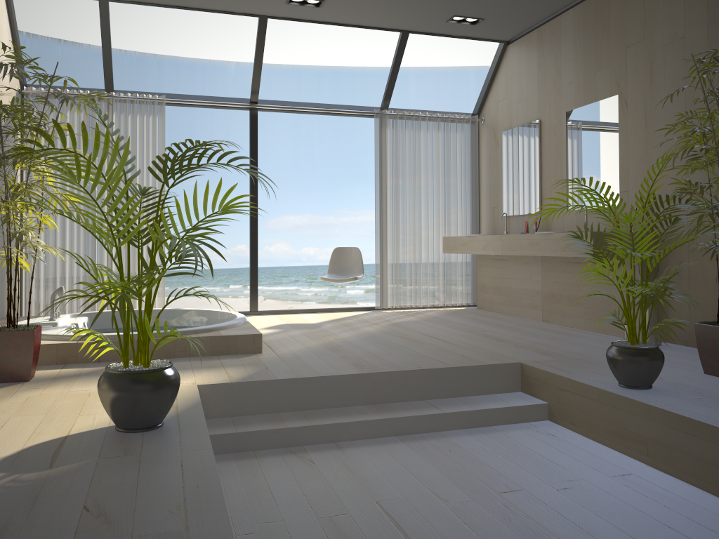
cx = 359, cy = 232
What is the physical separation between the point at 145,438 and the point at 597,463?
6.18 feet

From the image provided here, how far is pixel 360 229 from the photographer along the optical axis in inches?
660

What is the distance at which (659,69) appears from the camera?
4399mm

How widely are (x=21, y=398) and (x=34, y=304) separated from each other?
299 centimetres

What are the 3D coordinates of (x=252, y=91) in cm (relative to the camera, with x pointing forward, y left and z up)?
(609, 105, 138)

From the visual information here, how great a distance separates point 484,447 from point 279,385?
1.06m

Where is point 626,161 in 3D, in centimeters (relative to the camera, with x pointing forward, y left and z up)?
(471, -203, 53)

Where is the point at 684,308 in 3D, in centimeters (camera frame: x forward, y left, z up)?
(419, -219, -51)

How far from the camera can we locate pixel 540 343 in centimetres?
432

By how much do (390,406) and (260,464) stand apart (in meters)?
0.86

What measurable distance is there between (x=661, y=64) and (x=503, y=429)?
2.85m

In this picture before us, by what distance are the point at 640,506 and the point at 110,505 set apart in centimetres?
181

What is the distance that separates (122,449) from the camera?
2.11 metres

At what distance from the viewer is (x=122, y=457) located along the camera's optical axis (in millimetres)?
2037

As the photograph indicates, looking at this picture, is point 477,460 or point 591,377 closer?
point 477,460

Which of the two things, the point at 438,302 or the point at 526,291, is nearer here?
the point at 526,291

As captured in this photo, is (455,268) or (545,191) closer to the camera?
(545,191)

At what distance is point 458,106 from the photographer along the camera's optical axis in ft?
55.3

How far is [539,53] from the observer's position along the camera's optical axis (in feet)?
19.0

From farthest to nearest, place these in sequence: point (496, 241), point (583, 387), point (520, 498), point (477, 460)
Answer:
point (496, 241)
point (583, 387)
point (477, 460)
point (520, 498)

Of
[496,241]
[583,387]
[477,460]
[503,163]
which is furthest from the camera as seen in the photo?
[503,163]

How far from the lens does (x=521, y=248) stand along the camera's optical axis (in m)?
5.13

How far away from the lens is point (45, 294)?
548cm
